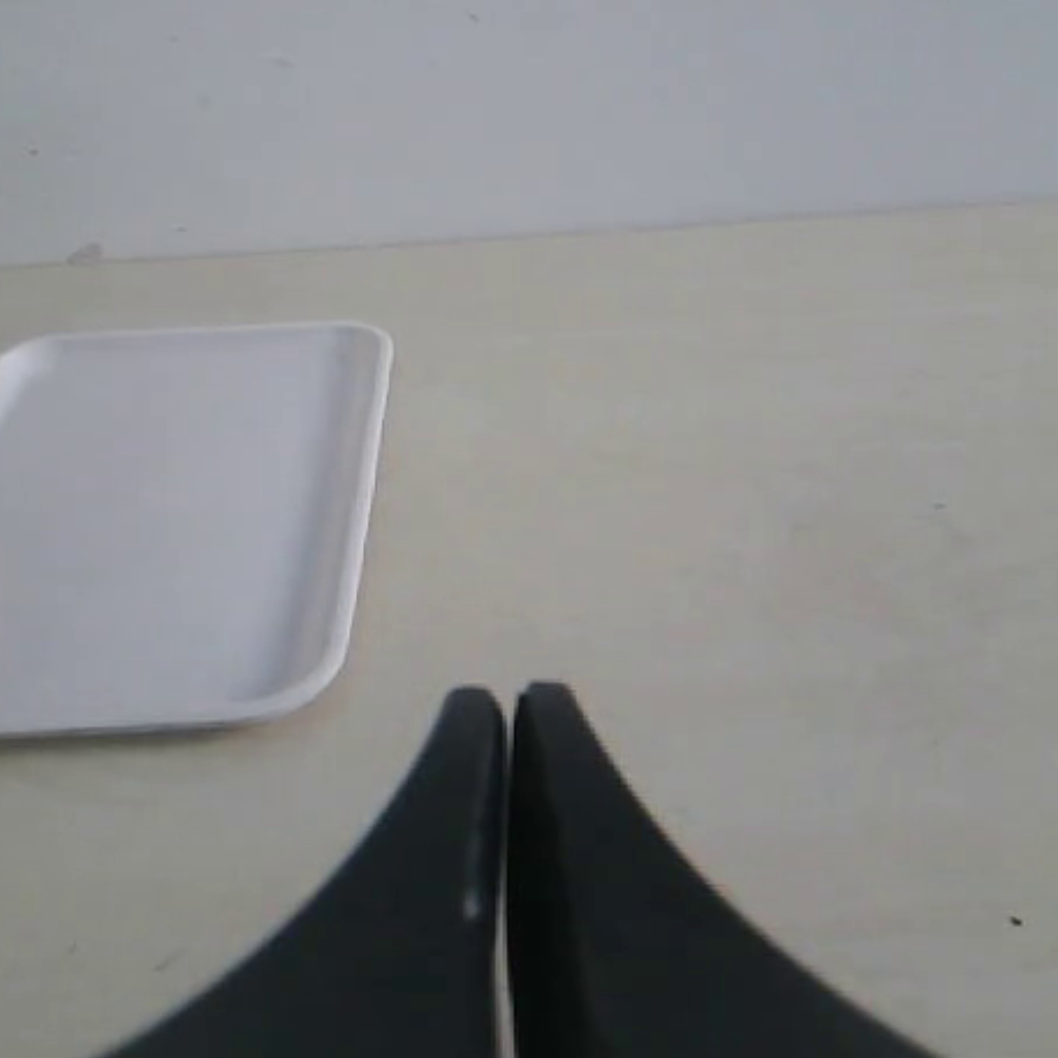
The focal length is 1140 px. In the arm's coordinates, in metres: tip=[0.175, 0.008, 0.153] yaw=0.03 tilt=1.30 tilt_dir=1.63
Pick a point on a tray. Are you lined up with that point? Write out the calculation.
Tray: pixel (128, 524)
Going straight down, the gripper lands: below the image
Error right in the image ≈ -0.165 m
Error up in the image ≈ 0.271 m
Image right, in the arm's axes = (cos(yaw), sin(yaw)) = (cos(0.03), sin(0.03)) = (1.000, 0.030)
Image up, in the arm's axes = (-sin(yaw), cos(yaw)) = (-0.030, 1.000)
Move = error right · image right + error up · image up = -0.165 · (1.000, 0.030) + 0.271 · (-0.030, 1.000) = (-0.173, 0.266) m
New position = tip + move = (0.175, 0.008) + (-0.173, 0.266) = (0.002, 0.274) m
Distance to move = √((-0.173)² + 0.266²) = 0.317 m
Lined up (within 0.02 m)? 0.317 ≥ 0.02, so no
